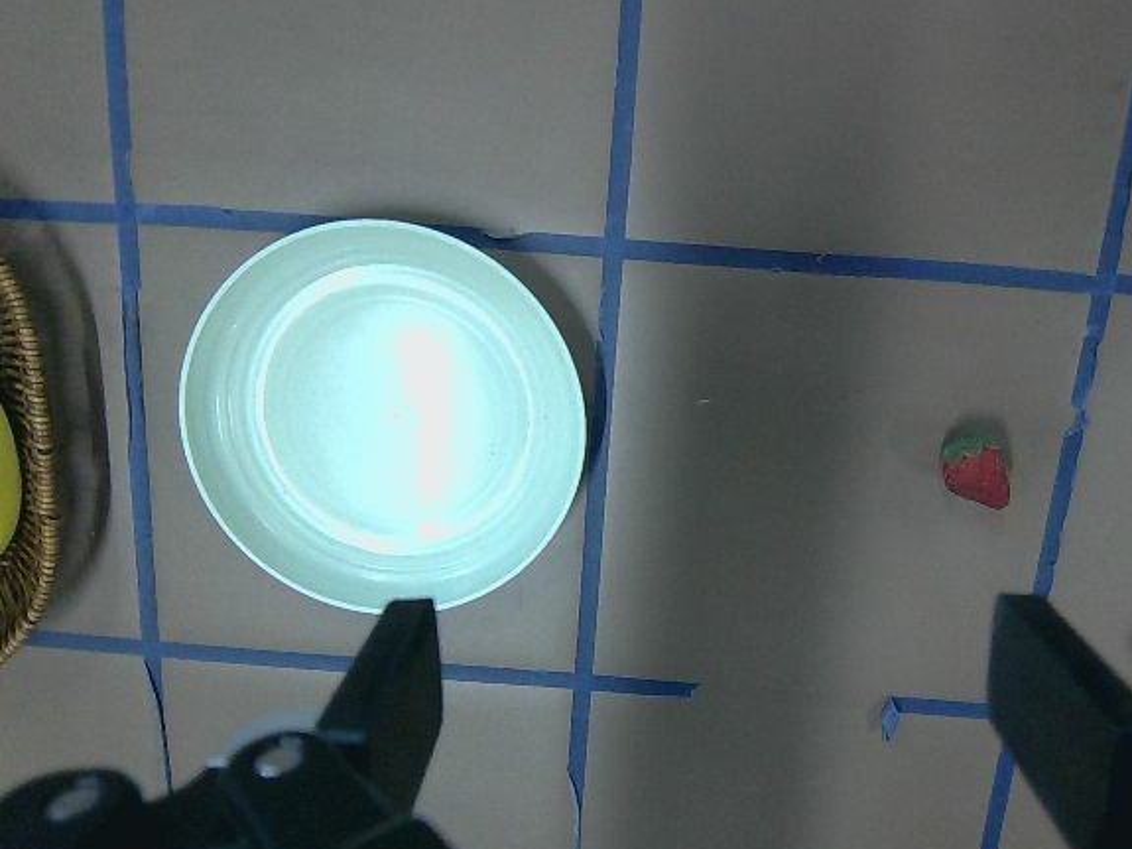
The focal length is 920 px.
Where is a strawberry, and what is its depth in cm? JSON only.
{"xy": [973, 459], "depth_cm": 43.9}
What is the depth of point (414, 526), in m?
0.473
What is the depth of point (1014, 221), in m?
0.438
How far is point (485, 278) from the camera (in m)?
0.434
